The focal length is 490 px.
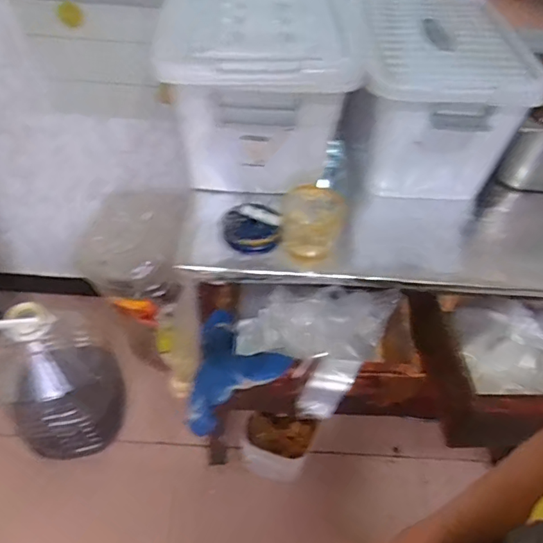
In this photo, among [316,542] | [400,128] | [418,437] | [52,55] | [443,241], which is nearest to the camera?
[400,128]

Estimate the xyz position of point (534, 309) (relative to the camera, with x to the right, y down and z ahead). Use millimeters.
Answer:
(490, 70, 893)

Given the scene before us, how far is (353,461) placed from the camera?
144.7 cm

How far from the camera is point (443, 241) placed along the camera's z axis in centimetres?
85.9

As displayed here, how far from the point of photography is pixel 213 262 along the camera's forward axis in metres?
0.814

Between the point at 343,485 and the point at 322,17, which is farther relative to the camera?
the point at 343,485

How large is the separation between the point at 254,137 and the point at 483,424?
0.565m

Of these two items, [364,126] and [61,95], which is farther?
[61,95]

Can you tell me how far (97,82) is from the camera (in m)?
1.201

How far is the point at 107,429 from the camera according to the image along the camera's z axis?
142.2 cm

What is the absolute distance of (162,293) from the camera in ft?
4.204

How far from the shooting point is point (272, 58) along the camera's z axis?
71.4cm

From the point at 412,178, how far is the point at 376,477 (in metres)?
0.957

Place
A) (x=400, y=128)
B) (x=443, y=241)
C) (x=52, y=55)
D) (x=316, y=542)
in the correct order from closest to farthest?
(x=400, y=128) → (x=443, y=241) → (x=52, y=55) → (x=316, y=542)

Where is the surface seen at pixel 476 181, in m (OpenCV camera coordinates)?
(0.369, -0.162, 0.863)

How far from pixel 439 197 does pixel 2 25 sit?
1.037 meters

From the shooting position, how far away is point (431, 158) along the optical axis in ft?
2.708

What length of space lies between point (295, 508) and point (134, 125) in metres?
1.125

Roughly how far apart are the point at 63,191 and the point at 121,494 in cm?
88.2

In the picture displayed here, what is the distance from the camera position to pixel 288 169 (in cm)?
90.5

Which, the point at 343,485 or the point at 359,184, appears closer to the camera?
the point at 359,184

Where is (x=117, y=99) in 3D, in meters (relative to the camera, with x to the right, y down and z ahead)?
(-0.381, -0.429, 1.228)

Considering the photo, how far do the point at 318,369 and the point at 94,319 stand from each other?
3.884ft
